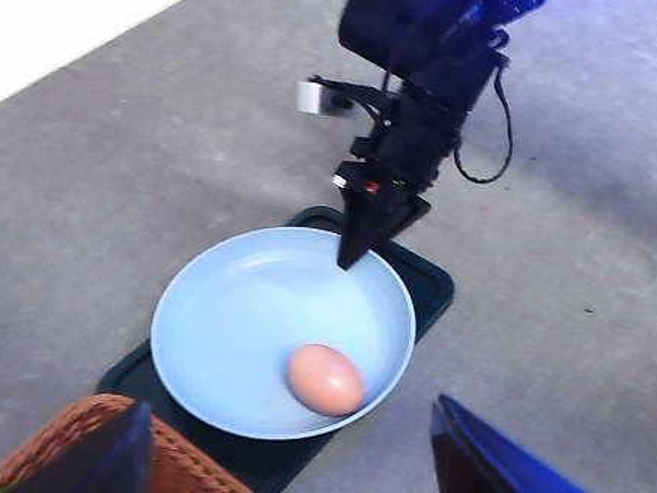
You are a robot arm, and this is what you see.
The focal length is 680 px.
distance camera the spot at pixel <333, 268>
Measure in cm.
Around 58.6 cm.
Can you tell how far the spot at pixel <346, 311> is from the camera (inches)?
Around 22.1 in.
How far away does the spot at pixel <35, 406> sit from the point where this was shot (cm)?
Around 51.6 cm.
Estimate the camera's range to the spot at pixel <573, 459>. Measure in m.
Around 0.478 m.
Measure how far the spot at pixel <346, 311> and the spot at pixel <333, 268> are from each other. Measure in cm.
Around 4.5 cm.
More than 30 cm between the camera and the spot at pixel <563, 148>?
Yes.
